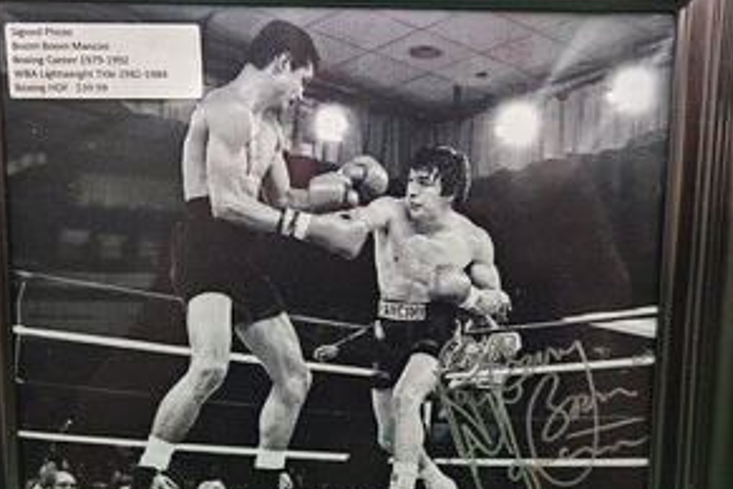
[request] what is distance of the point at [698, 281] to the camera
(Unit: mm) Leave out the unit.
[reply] 556
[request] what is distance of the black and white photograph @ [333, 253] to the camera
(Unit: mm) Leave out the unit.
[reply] 555
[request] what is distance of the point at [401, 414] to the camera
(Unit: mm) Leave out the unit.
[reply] 570
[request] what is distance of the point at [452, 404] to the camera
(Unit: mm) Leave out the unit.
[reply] 569
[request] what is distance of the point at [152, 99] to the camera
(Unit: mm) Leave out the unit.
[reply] 536
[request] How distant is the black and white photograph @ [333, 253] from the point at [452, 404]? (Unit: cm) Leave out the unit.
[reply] 7.5
